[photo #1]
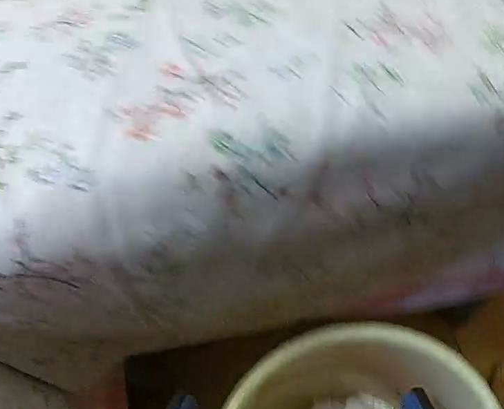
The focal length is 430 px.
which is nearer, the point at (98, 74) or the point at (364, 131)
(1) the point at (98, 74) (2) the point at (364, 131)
(2)
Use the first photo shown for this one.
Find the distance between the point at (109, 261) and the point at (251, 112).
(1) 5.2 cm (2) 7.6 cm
(2)
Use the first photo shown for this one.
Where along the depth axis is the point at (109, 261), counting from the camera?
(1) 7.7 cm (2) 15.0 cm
(2)
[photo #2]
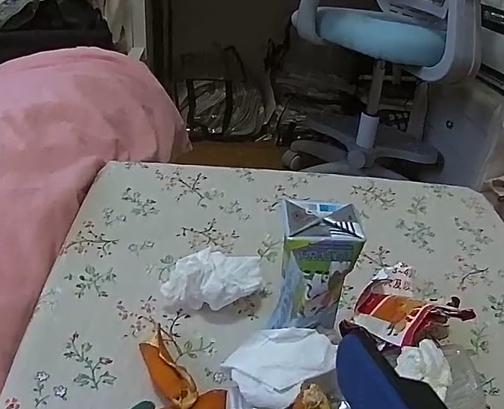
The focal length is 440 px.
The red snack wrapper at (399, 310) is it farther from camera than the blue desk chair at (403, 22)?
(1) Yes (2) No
(2)
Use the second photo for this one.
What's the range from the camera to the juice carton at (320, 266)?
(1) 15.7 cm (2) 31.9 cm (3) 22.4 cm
(3)
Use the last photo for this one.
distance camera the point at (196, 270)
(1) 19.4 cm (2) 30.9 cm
(2)
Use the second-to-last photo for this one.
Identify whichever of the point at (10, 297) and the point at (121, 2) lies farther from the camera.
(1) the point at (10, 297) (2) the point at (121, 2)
(2)
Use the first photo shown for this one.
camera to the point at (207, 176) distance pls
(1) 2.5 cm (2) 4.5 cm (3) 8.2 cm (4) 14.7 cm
(4)
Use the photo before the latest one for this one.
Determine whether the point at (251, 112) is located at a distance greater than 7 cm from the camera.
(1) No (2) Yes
(2)
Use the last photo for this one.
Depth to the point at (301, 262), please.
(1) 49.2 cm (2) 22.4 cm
(2)
